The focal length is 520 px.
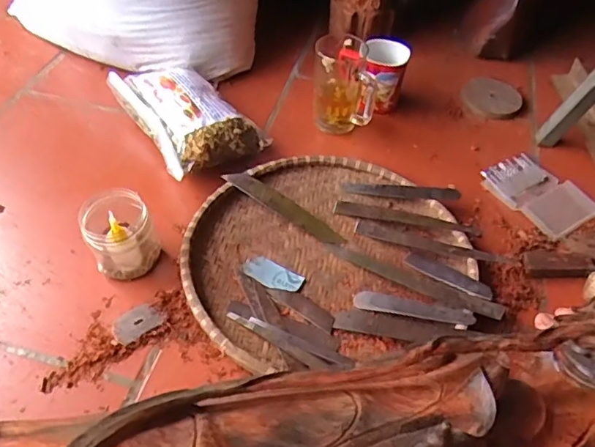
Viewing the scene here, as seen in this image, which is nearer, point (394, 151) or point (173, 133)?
point (173, 133)

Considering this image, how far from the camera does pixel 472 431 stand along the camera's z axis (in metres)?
0.26

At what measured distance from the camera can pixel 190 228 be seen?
0.63 m

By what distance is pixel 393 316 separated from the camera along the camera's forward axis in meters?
0.58

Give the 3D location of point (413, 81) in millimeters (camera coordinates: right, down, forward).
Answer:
(210, -256, 942)

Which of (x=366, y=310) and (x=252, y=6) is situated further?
(x=252, y=6)

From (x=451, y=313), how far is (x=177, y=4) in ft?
2.03

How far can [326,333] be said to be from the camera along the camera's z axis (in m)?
0.57

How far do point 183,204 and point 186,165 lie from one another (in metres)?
0.06

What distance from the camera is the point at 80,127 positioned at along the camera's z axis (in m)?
0.82

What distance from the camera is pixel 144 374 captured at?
539 mm

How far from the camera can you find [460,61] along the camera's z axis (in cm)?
94.9

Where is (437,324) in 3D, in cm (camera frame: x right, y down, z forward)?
(15.1, 10.9, 56.4)

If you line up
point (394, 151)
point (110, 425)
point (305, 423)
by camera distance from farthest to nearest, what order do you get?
1. point (394, 151)
2. point (305, 423)
3. point (110, 425)

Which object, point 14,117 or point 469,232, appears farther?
point 14,117

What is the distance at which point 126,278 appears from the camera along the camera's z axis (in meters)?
0.61

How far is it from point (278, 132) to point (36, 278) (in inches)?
16.16

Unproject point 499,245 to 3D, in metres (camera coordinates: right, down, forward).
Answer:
(0.257, 0.028, 0.663)

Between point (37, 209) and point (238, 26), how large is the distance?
43.1cm

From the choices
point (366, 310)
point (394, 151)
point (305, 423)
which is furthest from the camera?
point (394, 151)

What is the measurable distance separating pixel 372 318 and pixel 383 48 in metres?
0.46

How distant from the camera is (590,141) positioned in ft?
2.66

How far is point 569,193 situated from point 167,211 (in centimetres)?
56.0
